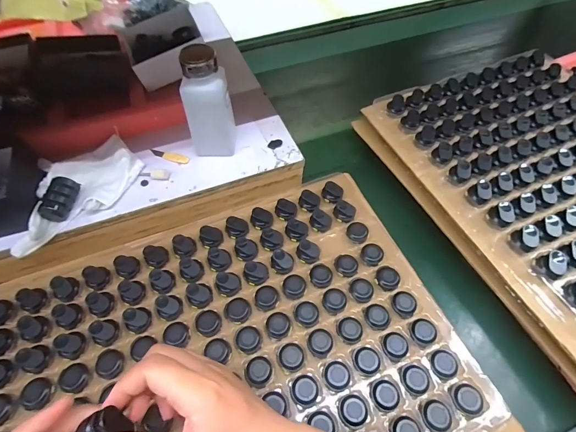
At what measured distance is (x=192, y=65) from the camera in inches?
13.78

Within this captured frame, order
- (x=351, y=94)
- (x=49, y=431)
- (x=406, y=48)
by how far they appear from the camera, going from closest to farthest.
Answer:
(x=49, y=431)
(x=351, y=94)
(x=406, y=48)

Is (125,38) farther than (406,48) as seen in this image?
No

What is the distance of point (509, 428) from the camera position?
12.88 inches

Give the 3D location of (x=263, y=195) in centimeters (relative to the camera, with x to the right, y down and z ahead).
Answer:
(-3.6, -3.0, 47.2)

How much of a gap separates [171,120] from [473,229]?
1.418 feet

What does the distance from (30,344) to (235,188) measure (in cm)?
29.8

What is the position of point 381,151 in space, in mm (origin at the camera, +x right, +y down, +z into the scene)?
(146, -100, 514)

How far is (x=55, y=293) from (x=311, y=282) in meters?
0.315

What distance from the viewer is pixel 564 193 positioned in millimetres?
431

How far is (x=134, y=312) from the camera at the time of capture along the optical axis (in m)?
0.369

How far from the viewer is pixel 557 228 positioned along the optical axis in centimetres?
38.9

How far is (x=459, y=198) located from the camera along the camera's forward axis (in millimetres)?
431

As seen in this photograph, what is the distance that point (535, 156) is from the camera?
1.552ft

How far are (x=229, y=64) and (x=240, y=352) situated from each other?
44.1 cm

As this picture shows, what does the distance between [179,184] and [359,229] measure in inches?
9.79

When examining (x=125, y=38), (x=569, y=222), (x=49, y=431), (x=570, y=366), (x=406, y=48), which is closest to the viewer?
(x=49, y=431)

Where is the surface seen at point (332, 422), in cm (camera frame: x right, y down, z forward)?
(4.4, 20.7, 32.3)

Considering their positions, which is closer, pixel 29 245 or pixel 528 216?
pixel 29 245

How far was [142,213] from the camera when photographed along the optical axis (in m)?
0.410

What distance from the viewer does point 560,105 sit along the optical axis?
52.2 cm

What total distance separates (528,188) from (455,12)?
0.643m

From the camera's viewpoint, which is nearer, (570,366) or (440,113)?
(570,366)
